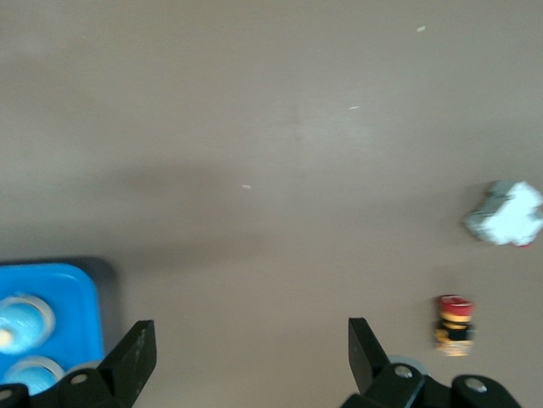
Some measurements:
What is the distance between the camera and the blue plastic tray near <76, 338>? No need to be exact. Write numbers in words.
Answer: forty-one centimetres
